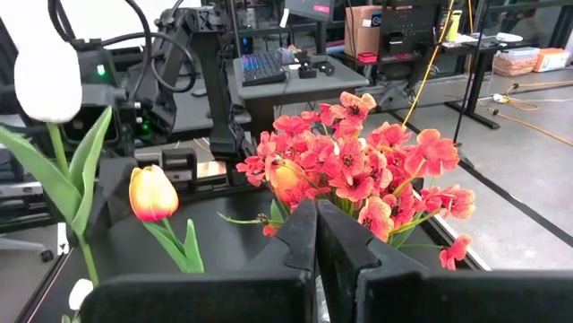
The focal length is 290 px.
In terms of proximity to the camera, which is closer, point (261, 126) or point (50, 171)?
point (50, 171)

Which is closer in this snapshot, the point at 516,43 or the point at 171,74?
the point at 171,74

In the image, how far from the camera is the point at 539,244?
1.628 metres

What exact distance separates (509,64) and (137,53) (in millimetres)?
4653

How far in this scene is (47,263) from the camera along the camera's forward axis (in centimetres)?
58.0

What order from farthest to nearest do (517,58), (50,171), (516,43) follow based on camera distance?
(517,58) → (516,43) → (50,171)

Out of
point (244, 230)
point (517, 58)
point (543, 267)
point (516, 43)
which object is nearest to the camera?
point (244, 230)

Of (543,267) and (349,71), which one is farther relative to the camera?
(543,267)

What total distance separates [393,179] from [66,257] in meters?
0.668

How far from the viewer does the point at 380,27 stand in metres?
2.239

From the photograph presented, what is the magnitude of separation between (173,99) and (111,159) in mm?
200

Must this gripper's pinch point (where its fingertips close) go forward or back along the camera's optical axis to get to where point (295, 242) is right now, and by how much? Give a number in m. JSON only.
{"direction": "back", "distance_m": 0.038}

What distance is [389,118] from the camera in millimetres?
3189

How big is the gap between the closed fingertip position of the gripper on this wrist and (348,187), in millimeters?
114

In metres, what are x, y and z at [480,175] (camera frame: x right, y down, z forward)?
(1.446, 0.104, 2.213)

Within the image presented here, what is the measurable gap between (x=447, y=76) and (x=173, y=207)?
15.558 feet

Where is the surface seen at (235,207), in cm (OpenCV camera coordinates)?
(-13.5, 10.9, 69.2)

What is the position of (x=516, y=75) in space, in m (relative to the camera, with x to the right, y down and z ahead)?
(3.124, -1.196, 4.007)

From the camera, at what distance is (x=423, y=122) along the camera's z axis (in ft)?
10.319

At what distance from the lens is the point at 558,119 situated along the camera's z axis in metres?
2.938

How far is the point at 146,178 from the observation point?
8.91 inches

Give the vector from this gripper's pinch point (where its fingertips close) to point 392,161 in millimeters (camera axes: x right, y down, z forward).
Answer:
(74, -18, 134)

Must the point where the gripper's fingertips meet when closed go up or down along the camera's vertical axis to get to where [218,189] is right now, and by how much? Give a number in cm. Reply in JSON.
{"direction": "down", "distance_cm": 5.2}

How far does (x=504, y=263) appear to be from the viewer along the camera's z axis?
5.051ft

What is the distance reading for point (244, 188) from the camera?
747mm

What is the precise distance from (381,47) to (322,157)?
241.5 centimetres

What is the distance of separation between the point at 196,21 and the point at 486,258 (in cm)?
180.1
